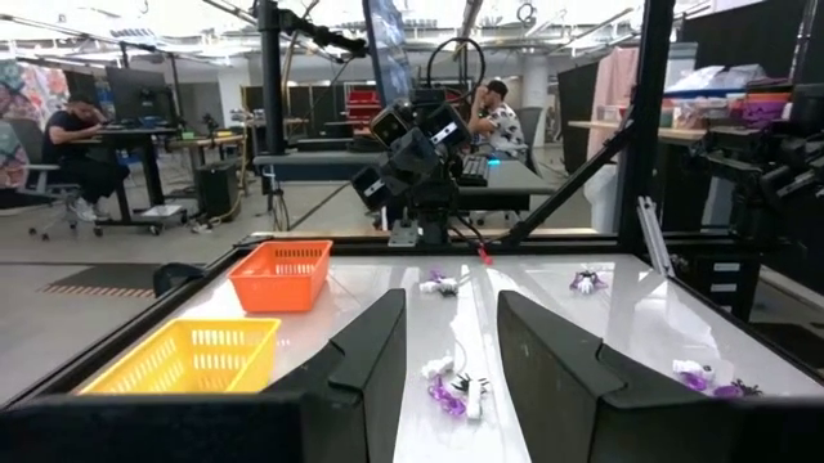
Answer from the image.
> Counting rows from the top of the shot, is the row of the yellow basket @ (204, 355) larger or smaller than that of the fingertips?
larger
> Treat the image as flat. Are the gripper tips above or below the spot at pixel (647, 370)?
above
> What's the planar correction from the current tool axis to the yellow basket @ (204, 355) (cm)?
22.4cm left / 20.1cm down
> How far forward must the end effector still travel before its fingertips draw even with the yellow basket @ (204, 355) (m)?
approx. 0.254m
